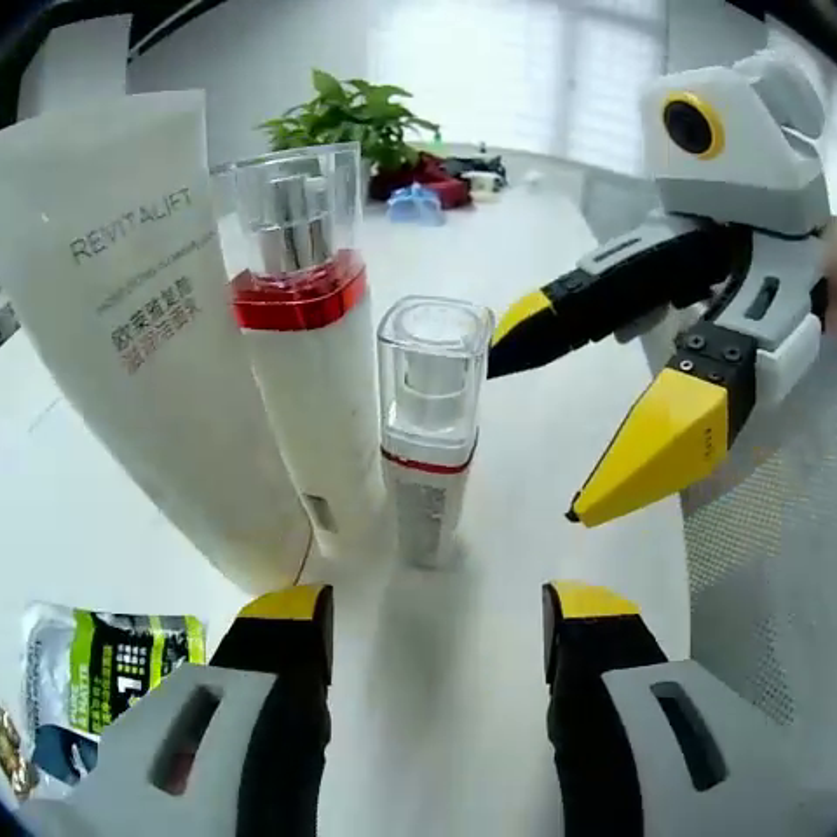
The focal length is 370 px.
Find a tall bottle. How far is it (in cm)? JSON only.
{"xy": [299, 292], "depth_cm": 8.7}
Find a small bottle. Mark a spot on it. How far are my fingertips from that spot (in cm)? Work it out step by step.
Where the fingertips would meet: at (420, 571), depth ≈ 12.4 cm
Small bottle: at (435, 339), depth ≈ 8.9 cm
Forward = object depth − fingertip depth = 8.9 − 12.4 = -3.5 cm
Right of the fingertips ≈ 0.4 cm
Down from the fingertips ≈ -7.3 cm
Distance = √(forward² + right² + down²) = √((-3.5)² + 0.4² + (-7.3)²) = 8.1 cm
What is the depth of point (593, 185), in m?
1.19
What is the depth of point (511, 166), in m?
1.44
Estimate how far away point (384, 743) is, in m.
0.11
